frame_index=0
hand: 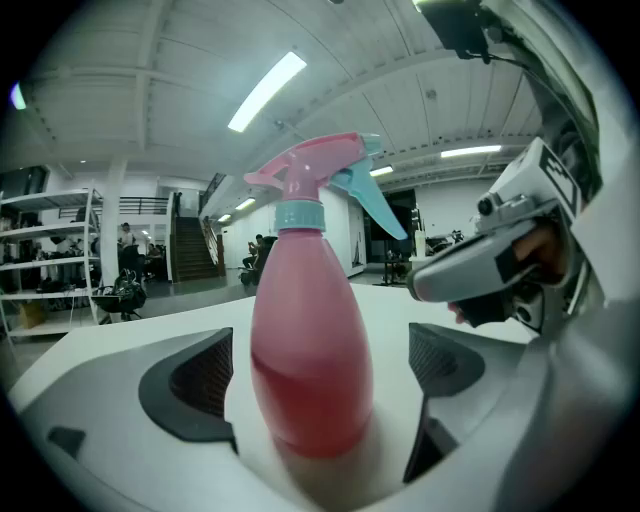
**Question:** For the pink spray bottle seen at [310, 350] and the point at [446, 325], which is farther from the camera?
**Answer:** Probably the point at [446, 325].

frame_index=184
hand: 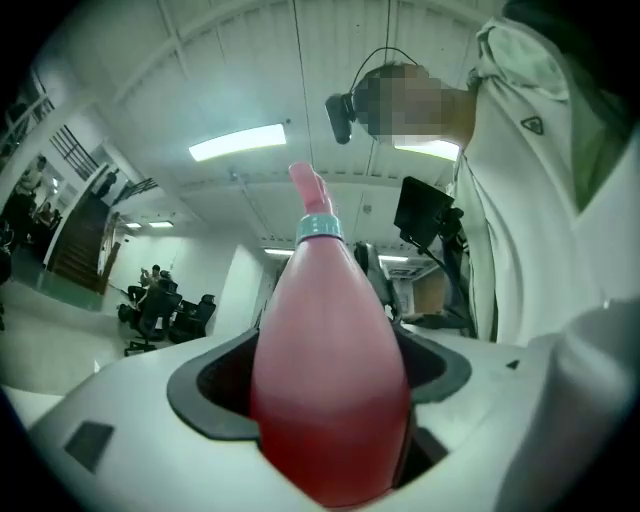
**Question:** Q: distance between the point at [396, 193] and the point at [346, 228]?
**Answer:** I'd say 113.1 centimeters.

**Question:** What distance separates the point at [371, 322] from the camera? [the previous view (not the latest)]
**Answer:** Around 34.1 centimeters.

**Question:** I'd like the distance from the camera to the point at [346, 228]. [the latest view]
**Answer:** 280.6 centimeters from the camera.

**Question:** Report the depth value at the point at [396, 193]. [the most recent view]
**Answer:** 190.4 centimeters.

